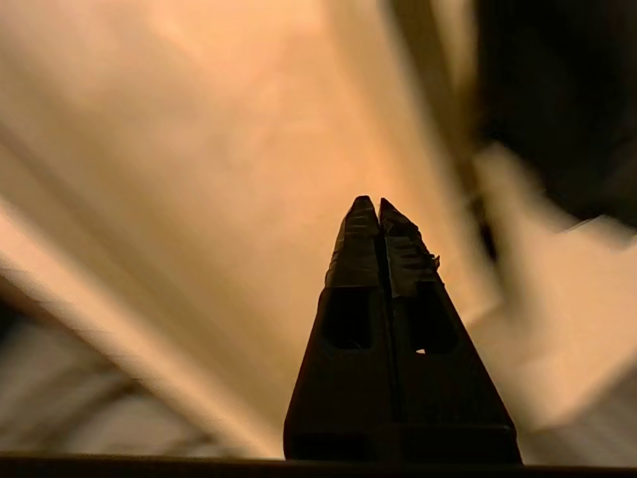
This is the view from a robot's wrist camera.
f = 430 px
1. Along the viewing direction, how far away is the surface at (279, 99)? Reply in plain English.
It's 209 mm away.
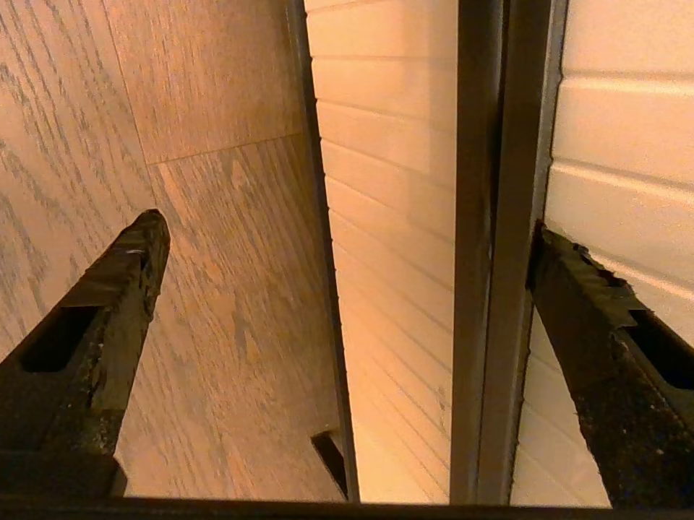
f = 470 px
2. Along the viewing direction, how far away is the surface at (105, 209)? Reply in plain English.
It's 333 mm away.
